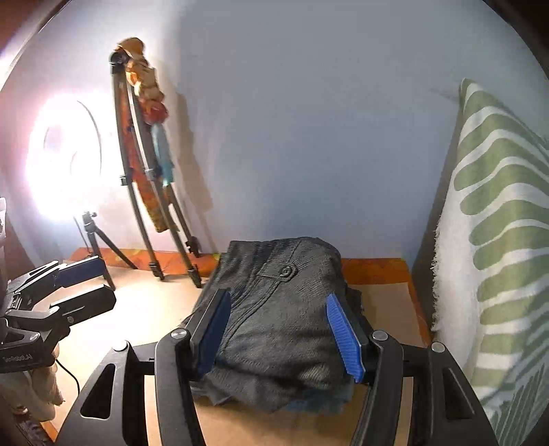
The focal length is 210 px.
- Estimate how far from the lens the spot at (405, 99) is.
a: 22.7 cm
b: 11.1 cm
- a: 22.7 cm
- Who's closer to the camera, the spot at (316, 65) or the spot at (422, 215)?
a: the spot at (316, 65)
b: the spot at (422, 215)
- a: the spot at (316, 65)
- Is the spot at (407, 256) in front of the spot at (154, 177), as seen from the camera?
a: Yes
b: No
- b: No
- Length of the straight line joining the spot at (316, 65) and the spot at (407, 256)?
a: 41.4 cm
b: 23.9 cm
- a: 41.4 cm
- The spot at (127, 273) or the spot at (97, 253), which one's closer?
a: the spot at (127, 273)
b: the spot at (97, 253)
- b: the spot at (97, 253)
